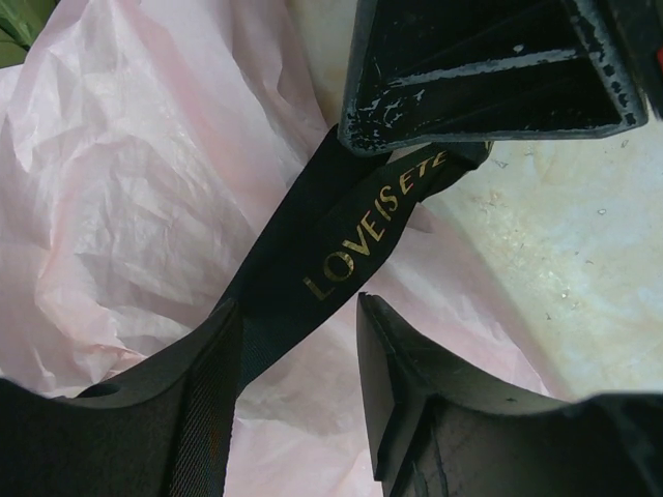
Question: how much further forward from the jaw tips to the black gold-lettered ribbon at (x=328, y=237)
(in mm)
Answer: I'd say 13 mm.

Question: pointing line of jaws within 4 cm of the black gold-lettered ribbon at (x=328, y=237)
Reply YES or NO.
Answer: YES

